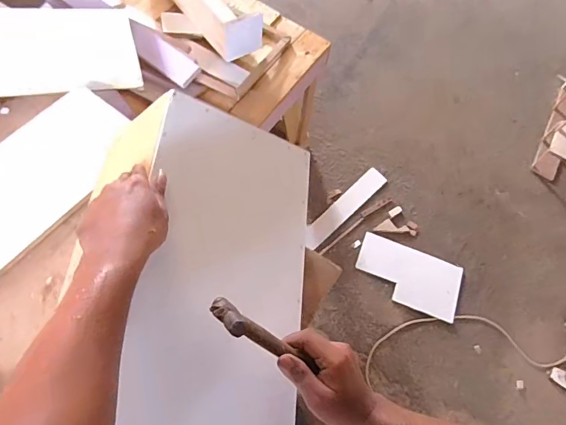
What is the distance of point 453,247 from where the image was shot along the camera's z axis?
1.58 meters

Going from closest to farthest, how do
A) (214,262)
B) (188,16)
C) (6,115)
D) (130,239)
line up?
(130,239) < (214,262) < (6,115) < (188,16)

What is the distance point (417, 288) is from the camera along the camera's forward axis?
1.49 m

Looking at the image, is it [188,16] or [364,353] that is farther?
[364,353]

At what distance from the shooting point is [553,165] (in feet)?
5.44

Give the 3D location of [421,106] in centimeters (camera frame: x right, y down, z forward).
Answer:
(64.0, -49.1, 185.4)

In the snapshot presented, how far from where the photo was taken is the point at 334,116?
68.41 inches

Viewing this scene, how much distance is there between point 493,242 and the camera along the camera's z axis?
1595 millimetres

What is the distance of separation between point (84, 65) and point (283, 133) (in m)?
0.72

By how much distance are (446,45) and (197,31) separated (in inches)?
53.84

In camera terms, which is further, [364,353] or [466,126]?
[466,126]

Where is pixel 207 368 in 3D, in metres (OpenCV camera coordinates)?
(-0.093, 0.194, 0.511)

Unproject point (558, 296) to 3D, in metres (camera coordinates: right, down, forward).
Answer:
(1.019, 0.310, 1.459)

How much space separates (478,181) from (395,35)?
830 mm

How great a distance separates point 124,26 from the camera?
1031mm

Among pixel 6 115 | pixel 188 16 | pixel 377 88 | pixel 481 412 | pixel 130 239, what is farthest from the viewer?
pixel 377 88

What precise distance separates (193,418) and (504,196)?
1614mm

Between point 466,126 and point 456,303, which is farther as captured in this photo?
point 466,126

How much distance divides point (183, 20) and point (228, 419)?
109.0 centimetres

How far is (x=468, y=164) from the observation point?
1.78m

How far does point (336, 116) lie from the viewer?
1737 millimetres

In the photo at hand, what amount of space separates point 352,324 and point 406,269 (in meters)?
0.30

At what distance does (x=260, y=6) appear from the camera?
1.27 m
